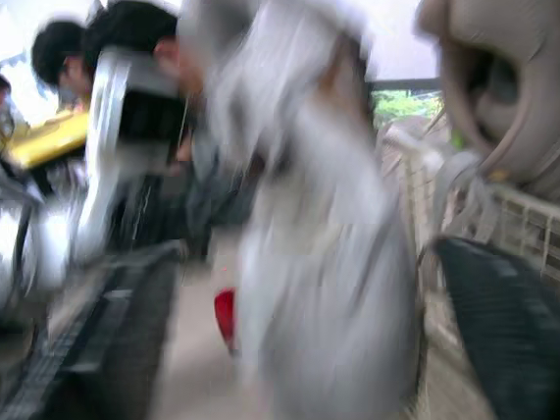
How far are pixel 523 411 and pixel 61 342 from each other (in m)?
0.08

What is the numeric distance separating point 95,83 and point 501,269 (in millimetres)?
203

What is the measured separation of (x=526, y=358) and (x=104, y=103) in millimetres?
203

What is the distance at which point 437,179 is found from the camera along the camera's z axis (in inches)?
8.23

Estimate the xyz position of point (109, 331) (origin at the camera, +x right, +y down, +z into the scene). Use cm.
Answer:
(-2.9, 2.0, 6.4)

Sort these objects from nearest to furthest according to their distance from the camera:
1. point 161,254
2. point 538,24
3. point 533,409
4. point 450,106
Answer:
point 533,409, point 161,254, point 538,24, point 450,106

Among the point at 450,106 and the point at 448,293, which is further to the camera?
the point at 450,106

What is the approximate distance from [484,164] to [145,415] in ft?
0.65

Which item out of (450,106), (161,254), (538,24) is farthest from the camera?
(450,106)

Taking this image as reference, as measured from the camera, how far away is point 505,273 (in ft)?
0.25

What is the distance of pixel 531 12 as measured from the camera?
0.16 metres

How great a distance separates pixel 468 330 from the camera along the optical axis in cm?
8.5

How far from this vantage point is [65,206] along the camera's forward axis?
0.22 meters

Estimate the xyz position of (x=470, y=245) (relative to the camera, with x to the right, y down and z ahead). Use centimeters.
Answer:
(4.5, 0.8, 9.0)

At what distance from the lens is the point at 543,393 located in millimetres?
62

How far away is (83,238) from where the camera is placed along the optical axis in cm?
19.7

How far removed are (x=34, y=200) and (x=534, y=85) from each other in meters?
0.28

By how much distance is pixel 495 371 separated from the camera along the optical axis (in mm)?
73

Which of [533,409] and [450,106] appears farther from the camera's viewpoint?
[450,106]

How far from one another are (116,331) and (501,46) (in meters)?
0.19

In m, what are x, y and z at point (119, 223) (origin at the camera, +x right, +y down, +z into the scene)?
(-0.082, 0.007, 0.194)

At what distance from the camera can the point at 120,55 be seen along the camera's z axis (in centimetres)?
19.9
